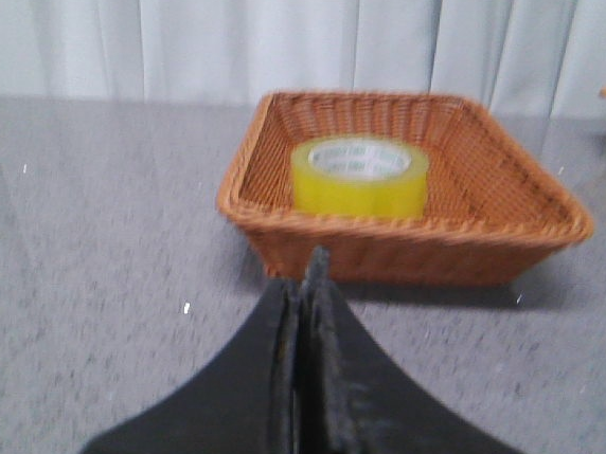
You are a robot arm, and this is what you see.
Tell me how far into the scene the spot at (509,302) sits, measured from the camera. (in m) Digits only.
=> 0.36
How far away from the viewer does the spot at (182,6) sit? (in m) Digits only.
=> 0.72
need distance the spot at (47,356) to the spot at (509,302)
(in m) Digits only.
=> 0.29
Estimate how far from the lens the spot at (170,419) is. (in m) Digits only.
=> 0.06
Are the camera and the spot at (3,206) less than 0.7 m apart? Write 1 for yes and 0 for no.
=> 1
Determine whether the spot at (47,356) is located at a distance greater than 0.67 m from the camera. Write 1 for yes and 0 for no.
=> 0
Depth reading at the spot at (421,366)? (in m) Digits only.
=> 0.30
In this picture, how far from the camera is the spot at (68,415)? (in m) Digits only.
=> 0.27
